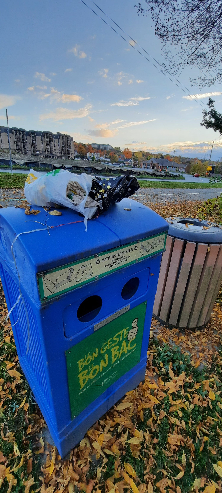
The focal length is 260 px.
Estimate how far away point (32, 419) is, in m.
1.593
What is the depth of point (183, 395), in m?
1.799
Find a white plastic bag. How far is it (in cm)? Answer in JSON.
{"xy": [60, 191], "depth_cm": 117.9}
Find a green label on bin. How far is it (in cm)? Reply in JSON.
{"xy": [97, 266], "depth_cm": 105.0}
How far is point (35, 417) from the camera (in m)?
1.599
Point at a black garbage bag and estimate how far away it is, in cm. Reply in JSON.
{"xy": [112, 190], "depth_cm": 126.2}
